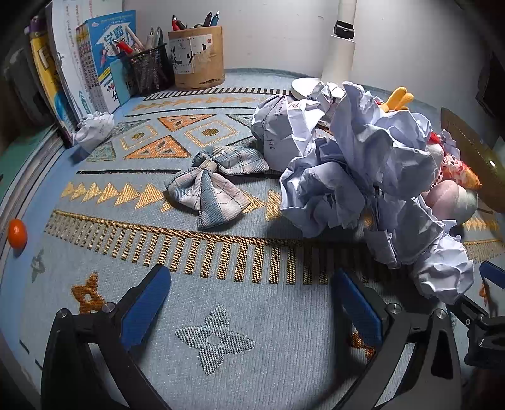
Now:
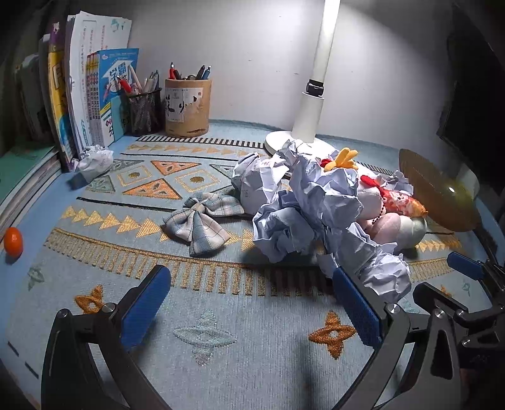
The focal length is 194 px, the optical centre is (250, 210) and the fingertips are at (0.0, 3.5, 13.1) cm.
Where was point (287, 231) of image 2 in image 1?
[330, 197]
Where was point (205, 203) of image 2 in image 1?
[217, 159]
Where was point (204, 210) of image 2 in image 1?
[217, 168]
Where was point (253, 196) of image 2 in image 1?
[280, 146]
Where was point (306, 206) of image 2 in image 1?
[360, 161]
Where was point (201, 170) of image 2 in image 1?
[216, 121]
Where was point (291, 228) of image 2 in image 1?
[336, 193]
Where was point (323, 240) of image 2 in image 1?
[375, 210]
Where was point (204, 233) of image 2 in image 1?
[216, 199]
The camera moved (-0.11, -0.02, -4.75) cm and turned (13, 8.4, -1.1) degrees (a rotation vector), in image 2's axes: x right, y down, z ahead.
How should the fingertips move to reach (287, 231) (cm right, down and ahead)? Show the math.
Same point in image 1: (330, 197)
Lens distortion: too large to triangulate
Depth ≈ 15.2 cm
Right of the camera = (x - centre x) · depth / focal length = (287 - 250) · 15.2 / 194 = 2.9 cm
Down from the camera = (y - centre y) · depth / focal length = (231 - 210) · 15.2 / 194 = 1.6 cm
Offset = (right, down, depth) - fingertips = (2.9, 1.6, 15.2) - (0.0, 3.5, 13.1) = (2.9, -1.9, 2.1) cm
Would the fingertips close on that exact spot? no
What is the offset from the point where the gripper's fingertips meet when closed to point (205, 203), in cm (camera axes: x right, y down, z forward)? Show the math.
Same point in image 1: (217, 159)
Lens distortion: small
Without the rotation = (217, 159) rotated by (-13, -8.4, 1.1) degrees = (189, 202)
Disparity in x = 189 - 205 = -16 px
Pixels from centre = 189 - 250 = -61 px
Depth = (focal length · move right - pixels from centre · move ahead) / disparity = (194 · (-0.11) - (-61) · (-4.75)) / (-16) = (-21.34 - 289.75) / (-16) = -311.09 / (-16) = 19.4 cm
Right of the camera = (x - centre x) · depth / focal length = (205 - 250) · 19.4 / 194 = -4.5 cm
Down from the camera = (y - centre y) · depth / focal length = (203 - 210) · 19.4 / 194 = -0.7 cm
Offset = (right, down, depth) - fingertips = (-4.5, -0.7, 19.4) - (0.0, 3.5, 13.1) = (-4.5, -4.2, 6.3) cm
Would the fingertips close on that exact spot? no
